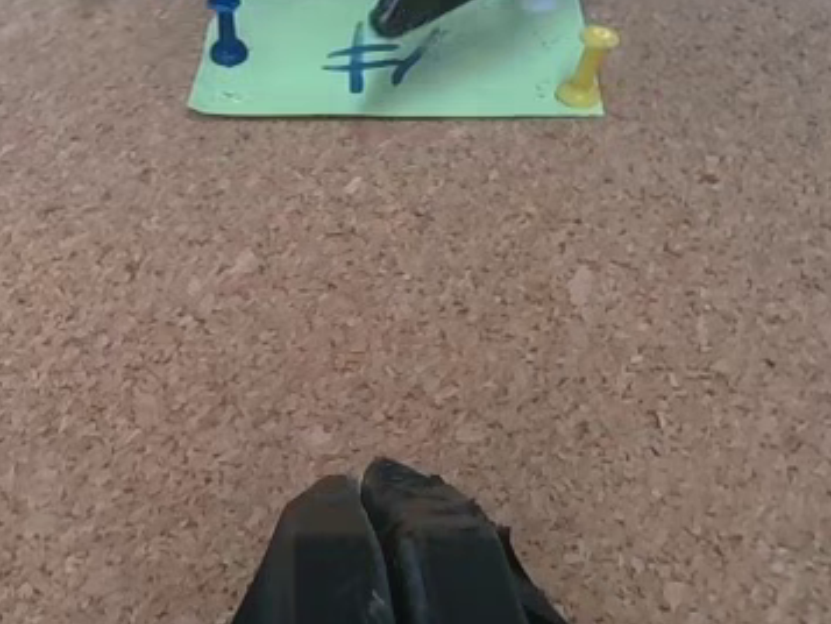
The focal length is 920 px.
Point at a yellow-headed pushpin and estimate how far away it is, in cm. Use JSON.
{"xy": [583, 91], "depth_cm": 16.0}
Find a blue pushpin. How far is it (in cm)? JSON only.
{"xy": [226, 52], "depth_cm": 17.4}
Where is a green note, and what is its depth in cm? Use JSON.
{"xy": [489, 59], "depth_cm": 17.0}
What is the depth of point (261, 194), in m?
0.147
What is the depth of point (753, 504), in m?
0.105
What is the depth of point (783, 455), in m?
0.109
